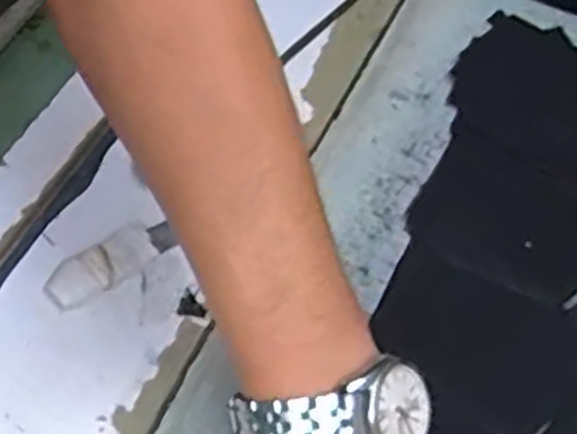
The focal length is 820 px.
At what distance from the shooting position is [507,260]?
47.4 centimetres

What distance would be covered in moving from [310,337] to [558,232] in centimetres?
22.7

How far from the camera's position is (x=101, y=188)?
494 millimetres

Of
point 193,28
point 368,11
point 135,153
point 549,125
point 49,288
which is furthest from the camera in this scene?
point 368,11

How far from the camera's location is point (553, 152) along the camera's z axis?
20.79 inches

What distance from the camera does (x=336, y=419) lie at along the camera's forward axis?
31.4 cm

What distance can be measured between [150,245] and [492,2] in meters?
0.30

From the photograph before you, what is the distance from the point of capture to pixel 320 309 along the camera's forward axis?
0.32 metres

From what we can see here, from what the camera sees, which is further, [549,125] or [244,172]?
[549,125]

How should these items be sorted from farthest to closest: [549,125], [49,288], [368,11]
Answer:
[368,11]
[549,125]
[49,288]

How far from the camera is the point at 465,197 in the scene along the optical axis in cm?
50.0

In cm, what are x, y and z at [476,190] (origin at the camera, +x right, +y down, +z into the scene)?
(11.1, -1.7, 50.4)

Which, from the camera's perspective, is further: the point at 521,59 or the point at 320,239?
the point at 521,59

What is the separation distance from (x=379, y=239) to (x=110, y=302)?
0.16 m

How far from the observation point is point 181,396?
0.41 metres

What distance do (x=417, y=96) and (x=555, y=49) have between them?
4.45 inches

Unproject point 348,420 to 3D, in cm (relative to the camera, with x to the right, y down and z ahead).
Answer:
(2.1, 7.4, 31.4)

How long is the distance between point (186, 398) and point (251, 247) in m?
0.12

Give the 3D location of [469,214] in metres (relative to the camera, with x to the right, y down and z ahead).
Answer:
(0.104, -0.003, 0.491)

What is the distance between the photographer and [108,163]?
0.50 meters

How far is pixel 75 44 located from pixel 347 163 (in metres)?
0.21

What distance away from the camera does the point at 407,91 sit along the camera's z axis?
1.751 feet

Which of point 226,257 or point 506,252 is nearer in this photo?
point 226,257
